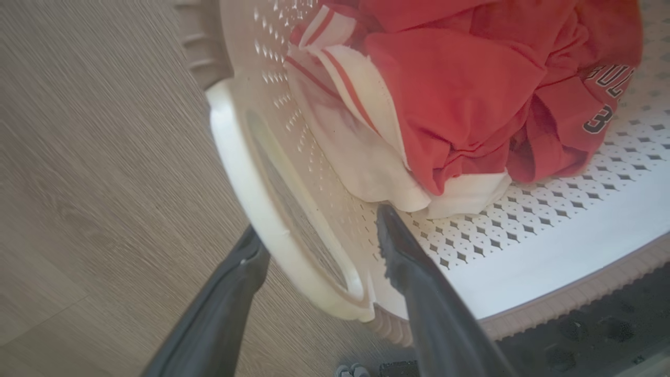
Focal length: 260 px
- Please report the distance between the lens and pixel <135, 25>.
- about 20.7 cm
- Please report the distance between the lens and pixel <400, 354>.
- about 37.4 cm
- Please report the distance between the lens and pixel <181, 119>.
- about 23.7 cm
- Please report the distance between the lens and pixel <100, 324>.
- about 32.0 cm
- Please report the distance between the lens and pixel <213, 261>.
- about 29.7 cm
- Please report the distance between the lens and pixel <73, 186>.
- about 25.1 cm
